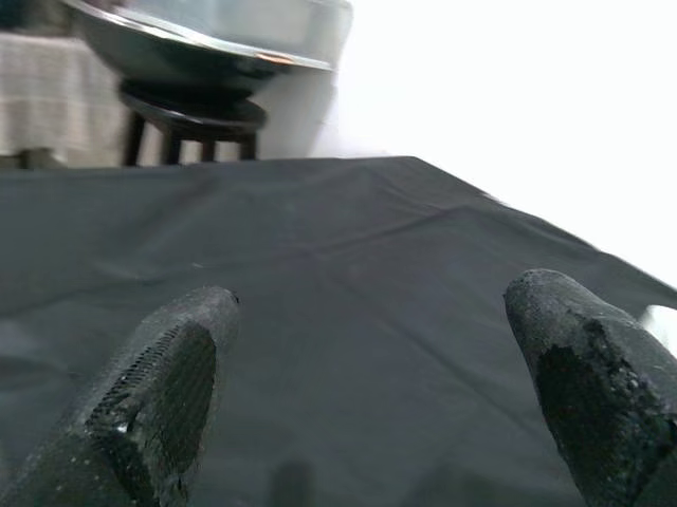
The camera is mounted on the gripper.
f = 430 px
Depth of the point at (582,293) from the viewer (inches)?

3.2

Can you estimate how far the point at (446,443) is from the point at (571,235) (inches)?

19.4

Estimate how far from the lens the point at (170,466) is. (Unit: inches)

2.7

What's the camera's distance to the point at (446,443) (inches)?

8.5

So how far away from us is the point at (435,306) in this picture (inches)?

12.8

